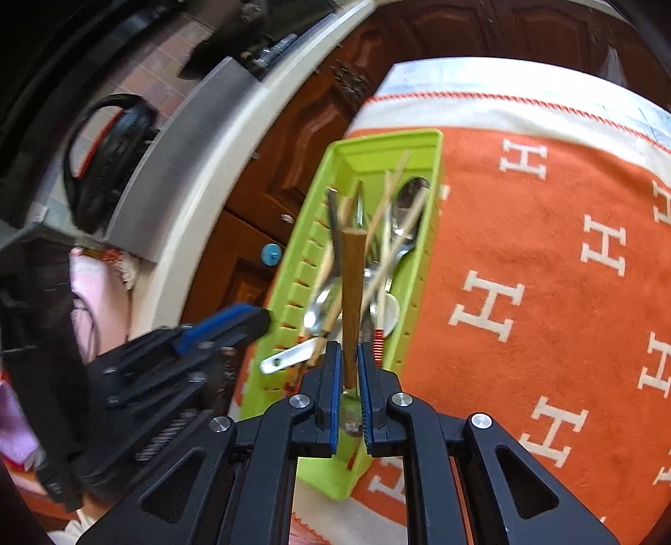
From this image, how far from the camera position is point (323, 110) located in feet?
1.39

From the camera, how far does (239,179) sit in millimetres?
326

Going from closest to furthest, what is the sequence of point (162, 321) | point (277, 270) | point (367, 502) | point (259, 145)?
point (367, 502)
point (162, 321)
point (259, 145)
point (277, 270)

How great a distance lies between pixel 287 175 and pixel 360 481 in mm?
441

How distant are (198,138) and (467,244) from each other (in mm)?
379

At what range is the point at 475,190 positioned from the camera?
19.7 centimetres

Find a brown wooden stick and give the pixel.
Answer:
[351,293]

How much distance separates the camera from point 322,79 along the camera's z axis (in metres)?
0.39

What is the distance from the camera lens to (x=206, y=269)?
322 millimetres

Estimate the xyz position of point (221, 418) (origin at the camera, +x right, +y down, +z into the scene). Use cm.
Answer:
(-3.9, 4.1, 6.6)

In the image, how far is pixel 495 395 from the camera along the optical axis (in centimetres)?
14.7

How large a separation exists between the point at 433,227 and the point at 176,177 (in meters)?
0.34

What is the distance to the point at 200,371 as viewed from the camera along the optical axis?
0.10 meters

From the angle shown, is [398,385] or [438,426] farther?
[398,385]

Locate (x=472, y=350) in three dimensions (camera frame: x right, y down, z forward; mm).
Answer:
(91, 45, 166)

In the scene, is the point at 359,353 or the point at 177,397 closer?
the point at 177,397

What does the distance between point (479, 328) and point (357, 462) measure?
12.5 cm

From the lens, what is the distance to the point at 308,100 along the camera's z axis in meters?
0.38
